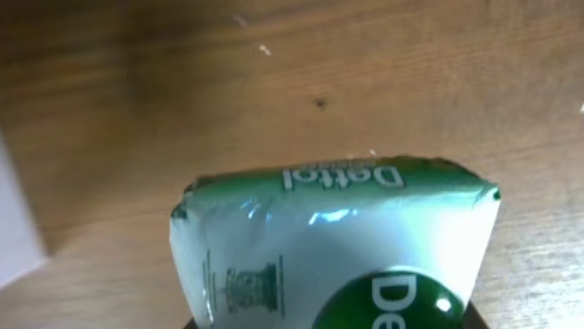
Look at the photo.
Find how much deeper the spot at 10,106 is than the spot at 454,325 in this image. [mm] Number only.
Answer:
167
